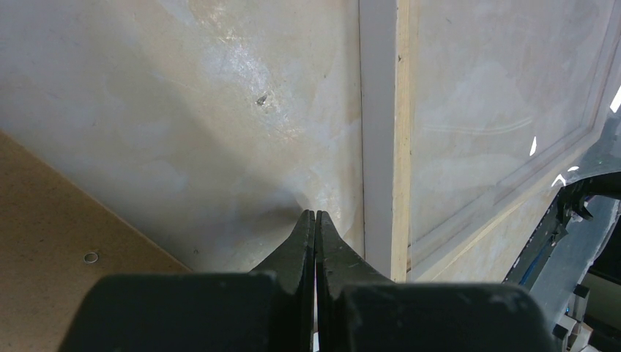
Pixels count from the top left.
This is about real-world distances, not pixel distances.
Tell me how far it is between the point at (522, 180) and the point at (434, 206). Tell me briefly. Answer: About 170 mm apart.
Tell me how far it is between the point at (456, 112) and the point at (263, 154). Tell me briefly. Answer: About 150 mm apart.
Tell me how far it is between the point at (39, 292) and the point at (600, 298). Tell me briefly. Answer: About 4809 mm apart.
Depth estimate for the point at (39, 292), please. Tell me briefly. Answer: Roughly 93 mm.
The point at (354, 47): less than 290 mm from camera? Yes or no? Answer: Yes.
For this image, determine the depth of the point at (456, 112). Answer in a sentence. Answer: Its depth is about 216 mm.
